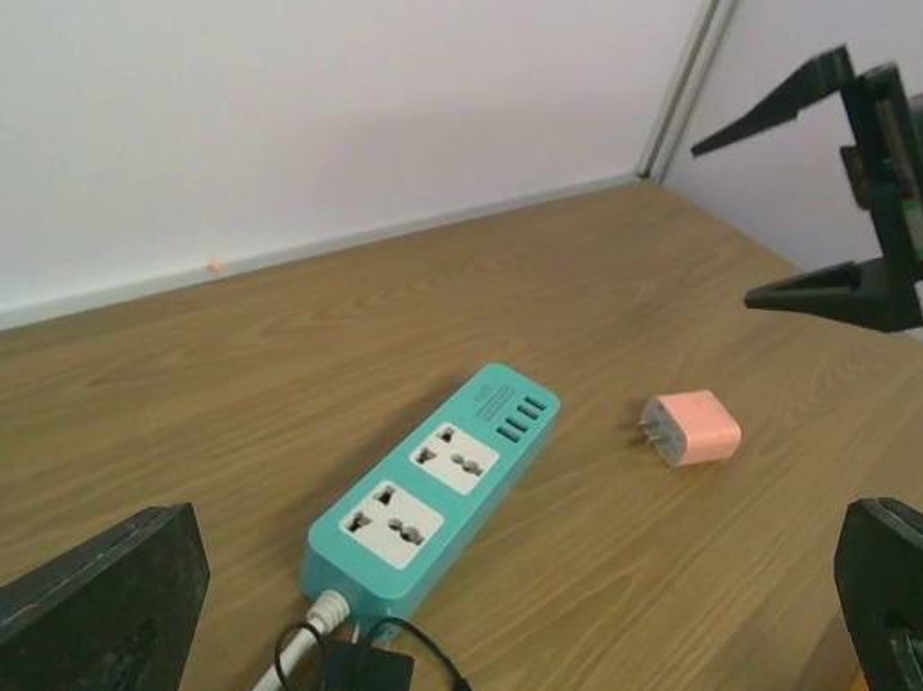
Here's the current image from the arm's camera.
1. Someone who gets it right says the small black adapter @ x=361, y=682 is on which side of the gripper in the camera view, right or left? Return JSON.
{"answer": "left"}
2. If the items were listed from top to bottom as they appear in the image, would the strip @ x=428, y=499 come after the small black adapter @ x=361, y=682? Return JSON.
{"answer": "no"}
3. Suppose a check flags an error unless the small black adapter @ x=361, y=682 sits right of the gripper from the camera's view. Would the check pass? Return JSON.
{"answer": "no"}
